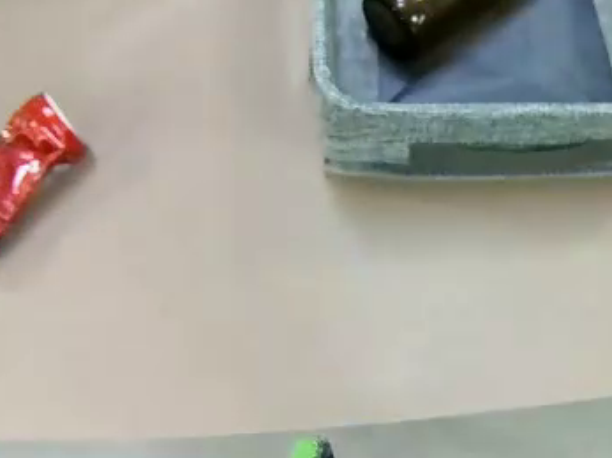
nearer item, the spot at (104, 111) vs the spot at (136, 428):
The spot at (136, 428).
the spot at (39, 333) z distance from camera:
39cm.
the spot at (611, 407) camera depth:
112cm.
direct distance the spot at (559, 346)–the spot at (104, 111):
34cm.
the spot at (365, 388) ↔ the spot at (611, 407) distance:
98cm.
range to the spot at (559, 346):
34cm.
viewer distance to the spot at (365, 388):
35cm.
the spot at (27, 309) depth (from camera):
40cm.
